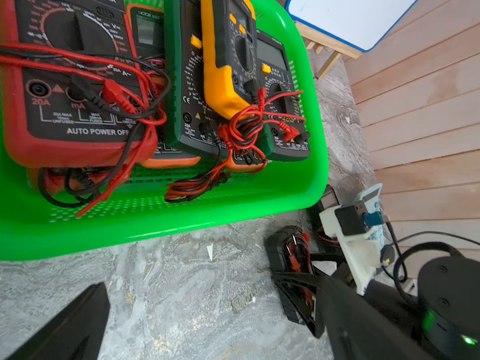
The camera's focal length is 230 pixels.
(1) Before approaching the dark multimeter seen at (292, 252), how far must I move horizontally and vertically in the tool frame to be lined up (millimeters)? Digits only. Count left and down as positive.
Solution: [-112, +169]
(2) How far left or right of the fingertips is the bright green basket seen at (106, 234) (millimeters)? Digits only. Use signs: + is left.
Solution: +68
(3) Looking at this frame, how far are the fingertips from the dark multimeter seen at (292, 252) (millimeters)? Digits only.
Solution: 267
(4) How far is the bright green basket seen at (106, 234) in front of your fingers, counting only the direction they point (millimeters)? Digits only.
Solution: 47
